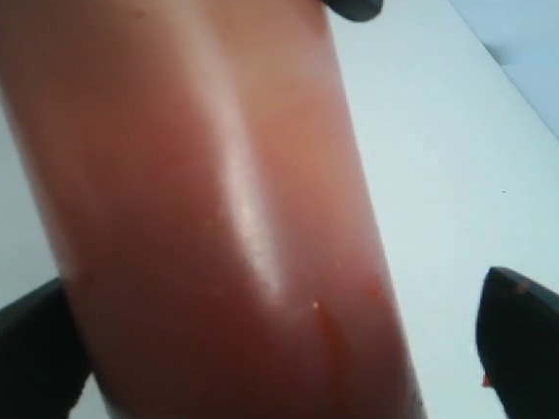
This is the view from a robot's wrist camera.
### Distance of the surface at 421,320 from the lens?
0.327 m

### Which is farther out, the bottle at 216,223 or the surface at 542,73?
The surface at 542,73

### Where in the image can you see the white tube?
I can't answer that: there isn't a white tube in the photo.

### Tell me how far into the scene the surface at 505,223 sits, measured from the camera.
0.417 m

